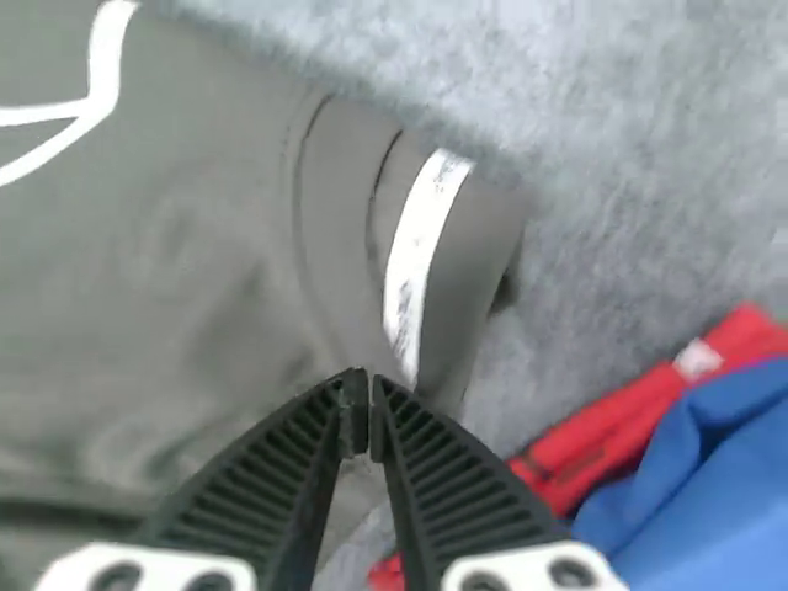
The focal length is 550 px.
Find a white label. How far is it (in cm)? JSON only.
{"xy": [413, 264], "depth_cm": 15.8}
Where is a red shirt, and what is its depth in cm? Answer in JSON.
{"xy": [603, 450], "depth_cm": 16.8}
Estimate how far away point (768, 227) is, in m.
0.175
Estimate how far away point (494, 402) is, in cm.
18.1
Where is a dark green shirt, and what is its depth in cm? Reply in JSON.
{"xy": [161, 272], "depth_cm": 15.8}
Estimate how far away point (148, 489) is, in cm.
17.2
